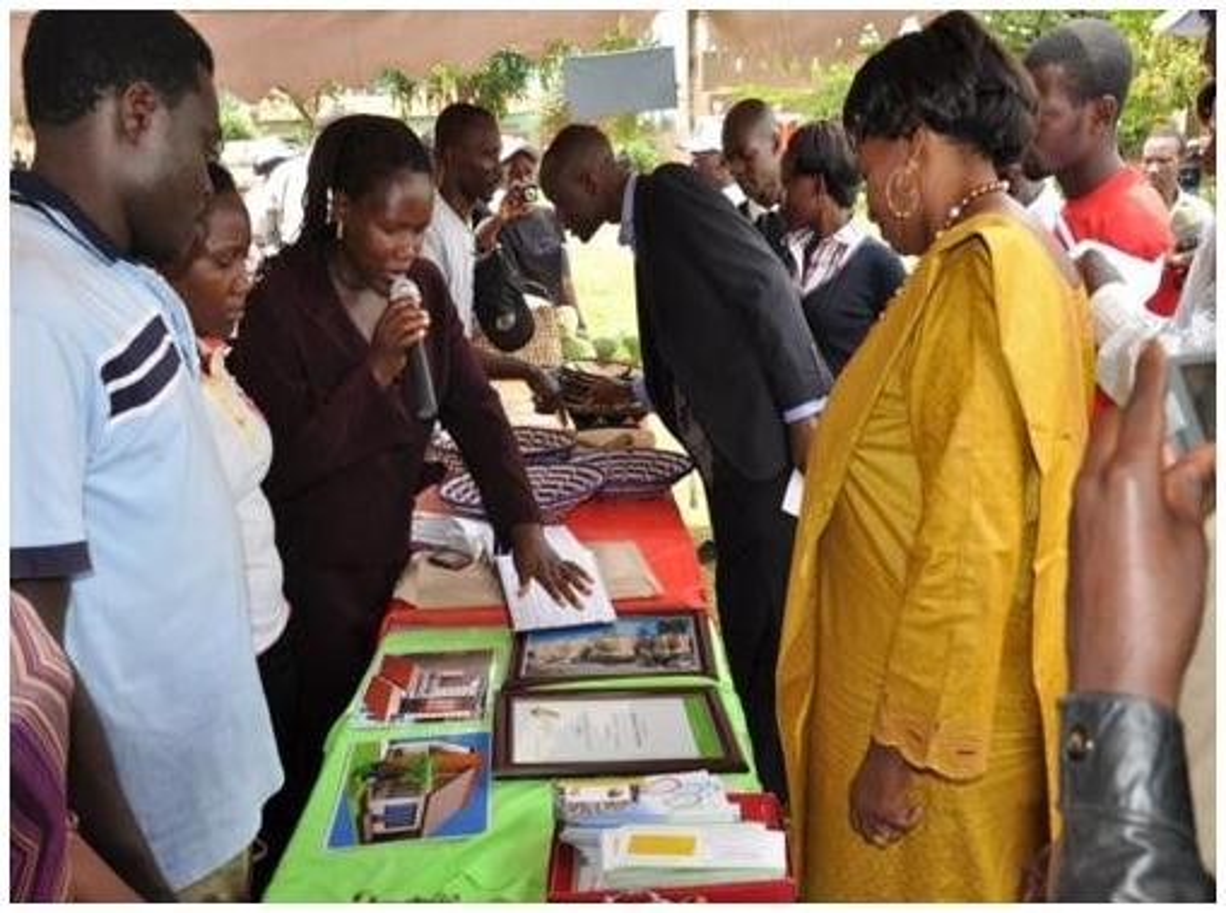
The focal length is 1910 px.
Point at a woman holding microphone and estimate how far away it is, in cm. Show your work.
Location: (367, 410)
Edges: (304, 800), (367, 116)
Size in the image = √((367 − 304)² + (800 − 116)²) = 687 px
True size ≈ 120.0 cm
Distance from the camera = focal length × true size ÷ size in the image = 1910 × 120.0 ÷ 687 = 333.6 cm
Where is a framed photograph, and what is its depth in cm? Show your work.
Location: (613, 733)
Edges: (494, 733), (733, 733)
Size in the image = 733 − 494 = 239 px
True size ≈ 34.7 cm
Distance from the camera = focal length × true size ÷ size in the image = 1910 × 34.7 ÷ 239 = 277.3 cm
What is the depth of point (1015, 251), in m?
2.603
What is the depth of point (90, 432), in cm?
236.1
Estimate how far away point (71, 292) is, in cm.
235.4
